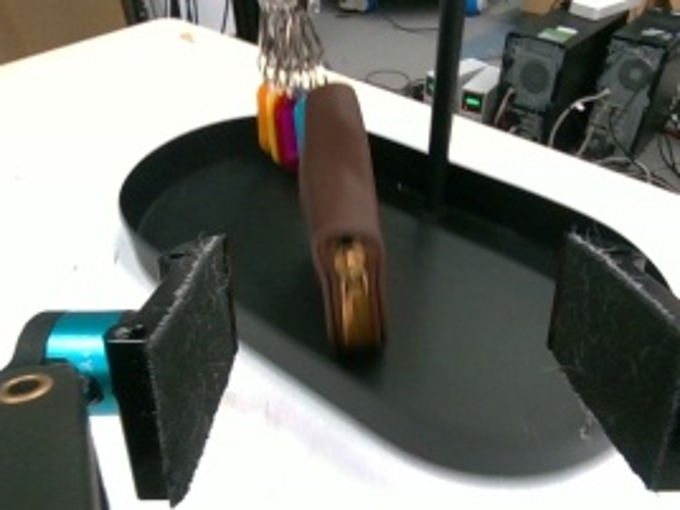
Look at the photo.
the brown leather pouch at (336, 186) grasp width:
1.0 inches
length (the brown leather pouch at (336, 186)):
4.5 inches
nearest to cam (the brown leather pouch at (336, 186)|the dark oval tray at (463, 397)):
the brown leather pouch
